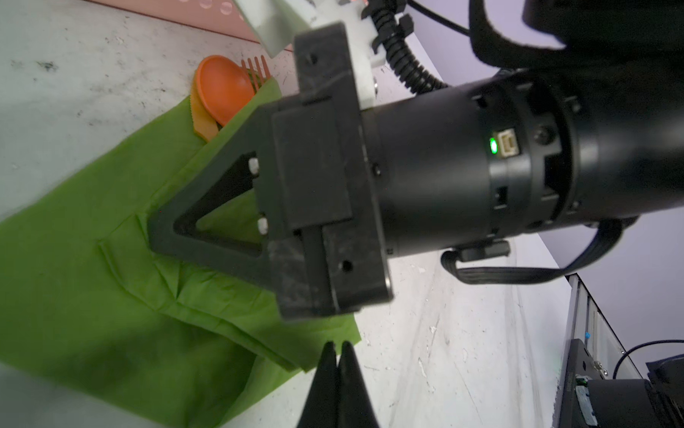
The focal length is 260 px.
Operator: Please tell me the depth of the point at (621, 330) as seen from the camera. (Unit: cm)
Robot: Looks like 52.1 cm.
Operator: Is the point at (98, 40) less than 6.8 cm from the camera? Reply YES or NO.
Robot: NO
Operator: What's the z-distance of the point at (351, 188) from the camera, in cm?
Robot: 5.7 cm, roughly.
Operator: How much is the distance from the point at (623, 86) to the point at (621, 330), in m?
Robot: 0.705 m
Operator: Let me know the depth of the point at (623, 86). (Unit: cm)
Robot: It's roughly 7.4 cm from the lens.
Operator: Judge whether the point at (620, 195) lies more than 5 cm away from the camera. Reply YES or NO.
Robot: YES
